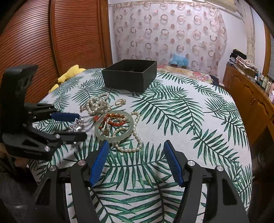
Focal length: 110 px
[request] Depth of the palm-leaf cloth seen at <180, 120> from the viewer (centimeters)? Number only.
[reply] 19
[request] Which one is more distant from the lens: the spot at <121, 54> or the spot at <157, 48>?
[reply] spot at <121, 54>
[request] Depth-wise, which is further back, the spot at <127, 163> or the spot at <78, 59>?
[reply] spot at <78, 59>
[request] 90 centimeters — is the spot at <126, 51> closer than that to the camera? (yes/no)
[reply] no
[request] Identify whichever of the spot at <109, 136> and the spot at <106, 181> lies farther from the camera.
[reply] spot at <109, 136>
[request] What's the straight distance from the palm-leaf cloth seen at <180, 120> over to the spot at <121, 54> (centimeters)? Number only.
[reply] 243
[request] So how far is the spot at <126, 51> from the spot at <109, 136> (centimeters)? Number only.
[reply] 237
